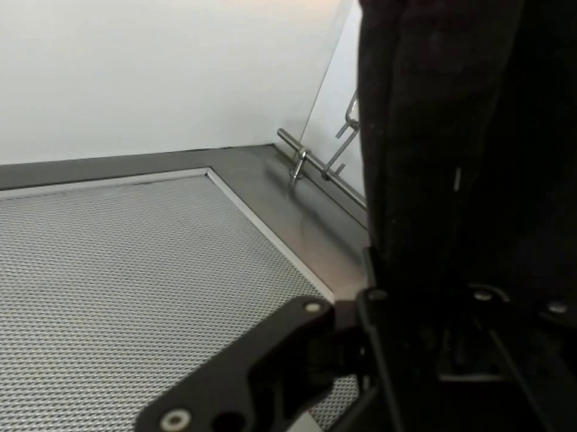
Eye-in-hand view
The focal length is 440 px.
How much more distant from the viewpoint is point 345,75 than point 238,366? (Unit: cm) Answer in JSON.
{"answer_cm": 38.8}
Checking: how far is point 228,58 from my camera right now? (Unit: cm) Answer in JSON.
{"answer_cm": 42.1}
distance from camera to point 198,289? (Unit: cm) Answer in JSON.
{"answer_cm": 33.2}
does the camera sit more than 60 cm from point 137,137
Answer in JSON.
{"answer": false}
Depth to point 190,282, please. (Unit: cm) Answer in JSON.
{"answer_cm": 33.4}
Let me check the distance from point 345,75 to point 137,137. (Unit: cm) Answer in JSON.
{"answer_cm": 22.7}
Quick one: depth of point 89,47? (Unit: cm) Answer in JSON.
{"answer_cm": 34.3}
